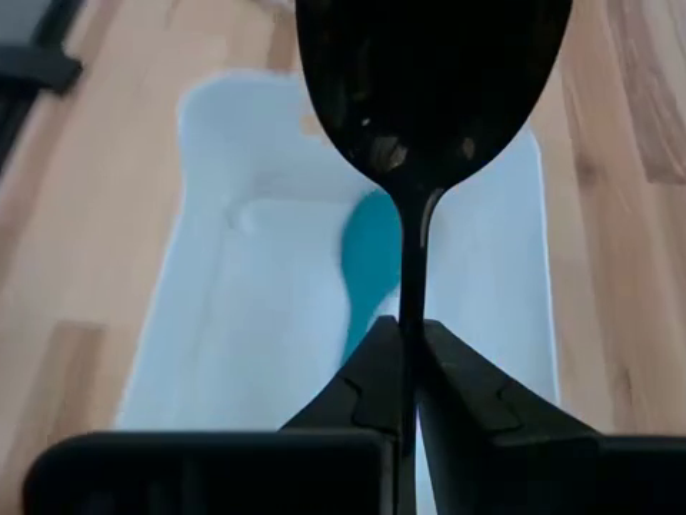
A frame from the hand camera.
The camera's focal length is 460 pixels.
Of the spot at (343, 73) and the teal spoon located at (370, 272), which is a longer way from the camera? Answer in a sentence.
Between the spot at (343, 73) and the teal spoon located at (370, 272), the object deeper in the scene is the teal spoon located at (370, 272).
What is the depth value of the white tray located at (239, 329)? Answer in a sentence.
The white tray located at (239, 329) has a depth from the camera of 22.2 cm.
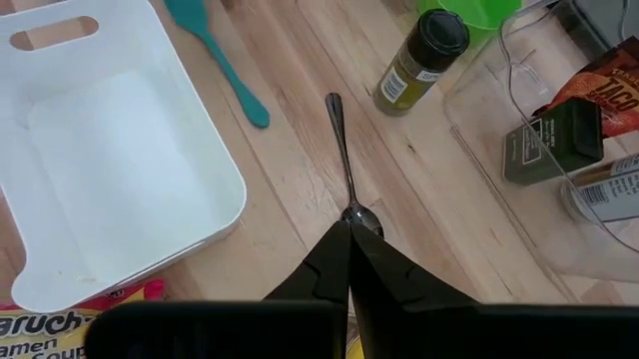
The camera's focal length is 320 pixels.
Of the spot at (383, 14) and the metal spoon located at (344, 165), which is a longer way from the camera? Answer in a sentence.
Between the spot at (383, 14) and the metal spoon located at (344, 165), the object deeper in the scene is the spot at (383, 14).
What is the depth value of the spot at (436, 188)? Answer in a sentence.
The spot at (436, 188) has a depth from the camera of 33.2 cm.
